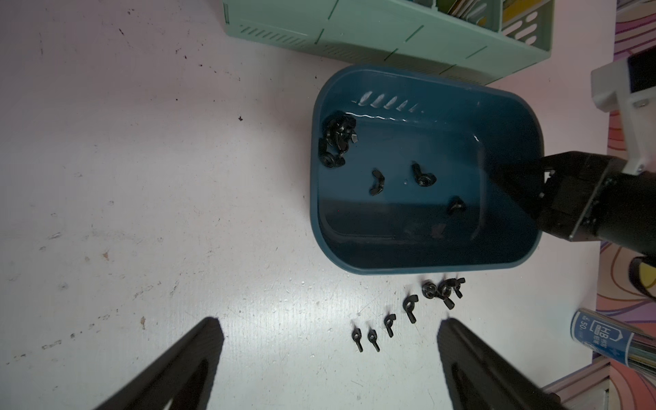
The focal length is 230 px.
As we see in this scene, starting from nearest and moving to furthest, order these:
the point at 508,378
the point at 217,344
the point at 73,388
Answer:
1. the point at 508,378
2. the point at 217,344
3. the point at 73,388

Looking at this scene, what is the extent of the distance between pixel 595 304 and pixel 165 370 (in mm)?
749

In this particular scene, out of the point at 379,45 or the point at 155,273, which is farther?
the point at 379,45

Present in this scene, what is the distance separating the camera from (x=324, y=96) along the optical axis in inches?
7.50

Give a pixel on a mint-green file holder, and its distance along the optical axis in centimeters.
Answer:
(390,31), 20.5 centimeters

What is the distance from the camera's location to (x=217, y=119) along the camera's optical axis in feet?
0.703

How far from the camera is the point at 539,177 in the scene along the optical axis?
24.5cm

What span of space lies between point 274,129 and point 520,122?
26.9cm

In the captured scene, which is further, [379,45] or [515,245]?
[515,245]

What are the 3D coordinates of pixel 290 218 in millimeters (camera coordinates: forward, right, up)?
(243, -41, -17)

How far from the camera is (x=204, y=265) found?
0.217 metres

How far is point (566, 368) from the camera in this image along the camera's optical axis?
1.465 ft

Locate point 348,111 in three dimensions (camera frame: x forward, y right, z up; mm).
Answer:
(255, 22, 94)

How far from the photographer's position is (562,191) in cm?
20.8

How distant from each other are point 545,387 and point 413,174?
48.5cm

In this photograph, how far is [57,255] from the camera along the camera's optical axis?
0.592 feet

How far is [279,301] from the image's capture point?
0.244 m

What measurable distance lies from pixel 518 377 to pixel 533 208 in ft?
0.772
